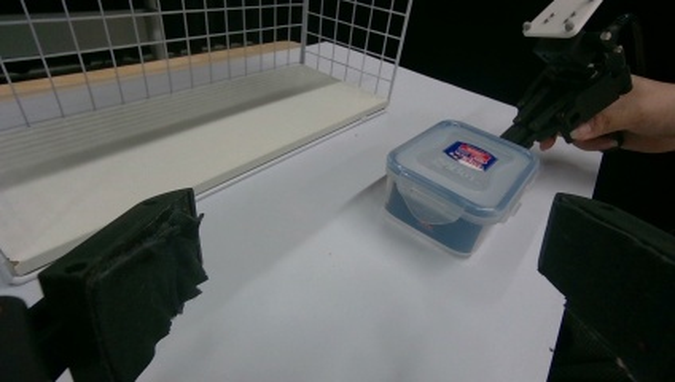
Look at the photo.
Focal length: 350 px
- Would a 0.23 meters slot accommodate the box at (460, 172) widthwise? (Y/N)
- Y
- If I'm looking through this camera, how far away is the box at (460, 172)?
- Close to 25.4 centimeters.
